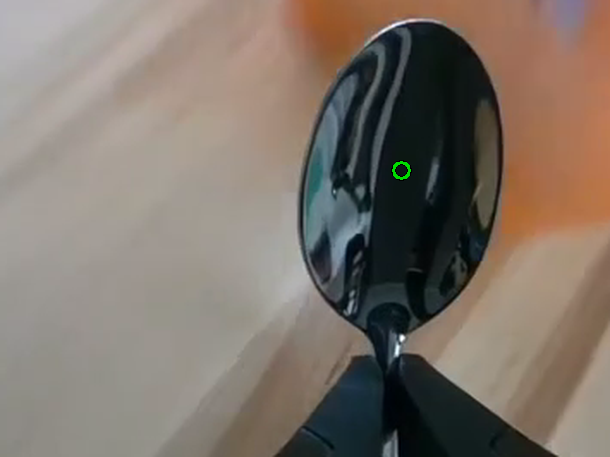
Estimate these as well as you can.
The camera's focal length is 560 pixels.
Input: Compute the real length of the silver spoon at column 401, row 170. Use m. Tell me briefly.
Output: It measures roughly 0.060 meters.
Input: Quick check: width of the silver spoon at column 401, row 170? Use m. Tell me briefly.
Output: Somewhere near 0.039 meters.
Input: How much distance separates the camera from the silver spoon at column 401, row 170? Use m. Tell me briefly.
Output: Estimated at 0.106 meters.
